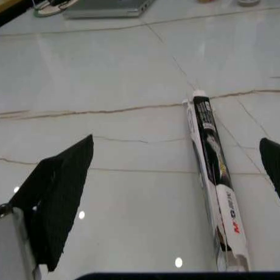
less depth (the black-and-white pen-like tube at (213, 175) vs the spot at (128, 141)) = the black-and-white pen-like tube at (213, 175)
camera range to the spot at (201, 89) = 0.323m
more remote of the spot at (210, 255) and the spot at (218, 63) = the spot at (218, 63)
the spot at (174, 19) camera distance = 0.515m
range to the spot at (91, 174) = 0.269m
the spot at (218, 201) depth value = 0.176m
